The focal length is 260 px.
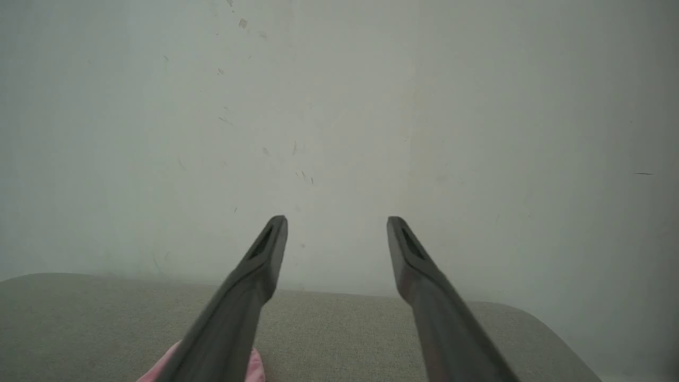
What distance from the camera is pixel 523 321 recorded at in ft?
1.383

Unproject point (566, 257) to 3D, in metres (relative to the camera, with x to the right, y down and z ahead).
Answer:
(0.485, 0.142, 0.536)

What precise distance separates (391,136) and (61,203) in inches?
33.05

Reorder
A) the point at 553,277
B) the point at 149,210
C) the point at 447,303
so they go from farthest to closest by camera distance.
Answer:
the point at 149,210, the point at 553,277, the point at 447,303

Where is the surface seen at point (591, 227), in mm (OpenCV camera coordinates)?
(522, 76, 517)

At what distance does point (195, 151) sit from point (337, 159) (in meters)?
0.313

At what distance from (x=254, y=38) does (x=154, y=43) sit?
0.217 metres

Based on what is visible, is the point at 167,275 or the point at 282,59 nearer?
the point at 282,59

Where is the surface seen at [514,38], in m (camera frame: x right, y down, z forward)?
(0.320, -0.276, 0.459)

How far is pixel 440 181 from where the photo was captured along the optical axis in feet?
1.733

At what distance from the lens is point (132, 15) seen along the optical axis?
20.44 inches

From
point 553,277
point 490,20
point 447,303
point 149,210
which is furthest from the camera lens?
point 149,210

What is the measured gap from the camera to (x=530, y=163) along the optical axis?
50.3cm

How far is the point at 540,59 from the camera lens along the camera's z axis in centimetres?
46.2

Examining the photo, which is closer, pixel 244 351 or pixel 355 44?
pixel 244 351

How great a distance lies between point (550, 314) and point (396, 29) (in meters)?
0.690

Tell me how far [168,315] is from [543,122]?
0.737 metres

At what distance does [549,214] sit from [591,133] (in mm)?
172

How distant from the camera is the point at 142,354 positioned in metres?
0.321

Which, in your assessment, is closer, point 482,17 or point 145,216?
point 482,17

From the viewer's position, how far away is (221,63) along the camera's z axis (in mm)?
522

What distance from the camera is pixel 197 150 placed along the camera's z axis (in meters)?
0.569

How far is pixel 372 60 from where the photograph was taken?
0.492 m
